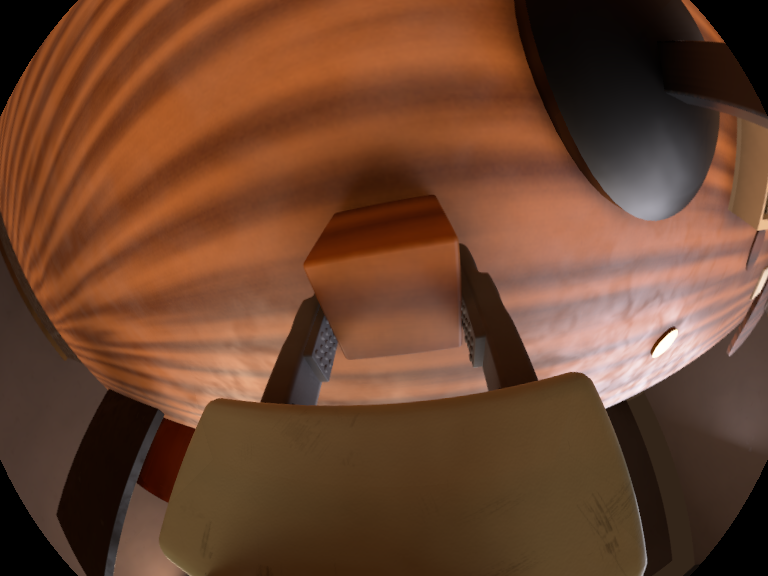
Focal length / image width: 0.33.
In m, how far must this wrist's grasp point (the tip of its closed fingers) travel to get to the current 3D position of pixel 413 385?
0.123

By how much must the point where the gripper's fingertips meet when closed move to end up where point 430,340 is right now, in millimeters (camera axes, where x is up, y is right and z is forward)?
(-37, 12, -38)

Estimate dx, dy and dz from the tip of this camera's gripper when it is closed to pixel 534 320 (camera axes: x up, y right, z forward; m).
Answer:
(-0.039, 0.100, 0.022)

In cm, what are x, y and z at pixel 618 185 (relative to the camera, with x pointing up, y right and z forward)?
(5.2, 11.8, 8.1)

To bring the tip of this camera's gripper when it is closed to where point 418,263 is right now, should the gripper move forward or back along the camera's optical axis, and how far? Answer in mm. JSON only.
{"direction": "back", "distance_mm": 58}

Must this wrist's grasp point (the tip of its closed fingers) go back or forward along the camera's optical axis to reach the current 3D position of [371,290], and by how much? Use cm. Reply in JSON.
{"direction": "back", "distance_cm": 5.1}

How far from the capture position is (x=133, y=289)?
0.158 metres

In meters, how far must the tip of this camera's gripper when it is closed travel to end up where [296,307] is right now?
0.073

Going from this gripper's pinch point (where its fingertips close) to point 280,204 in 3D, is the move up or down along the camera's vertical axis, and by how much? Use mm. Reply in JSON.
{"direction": "up", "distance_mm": 26}

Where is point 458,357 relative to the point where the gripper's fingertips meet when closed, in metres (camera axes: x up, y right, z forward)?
(-0.068, 0.050, 0.046)

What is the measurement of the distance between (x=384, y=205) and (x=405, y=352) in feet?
0.210

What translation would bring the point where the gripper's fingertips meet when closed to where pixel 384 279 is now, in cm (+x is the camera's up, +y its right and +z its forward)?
(-1.4, -0.6, -5.4)

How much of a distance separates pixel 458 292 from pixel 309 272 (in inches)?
1.94

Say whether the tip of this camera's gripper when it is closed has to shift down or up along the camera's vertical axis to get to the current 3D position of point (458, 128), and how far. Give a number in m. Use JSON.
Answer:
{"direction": "up", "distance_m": 0.053}

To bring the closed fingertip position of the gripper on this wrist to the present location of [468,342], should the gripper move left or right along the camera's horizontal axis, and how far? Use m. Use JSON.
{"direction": "right", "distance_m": 0.022}

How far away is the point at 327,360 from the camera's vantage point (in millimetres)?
88

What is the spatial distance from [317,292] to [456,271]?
0.046m

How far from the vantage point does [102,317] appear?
0.644 ft

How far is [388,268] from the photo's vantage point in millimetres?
78

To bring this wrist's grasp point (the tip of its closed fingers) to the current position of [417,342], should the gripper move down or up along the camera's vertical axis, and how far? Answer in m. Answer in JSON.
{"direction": "down", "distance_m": 0.038}
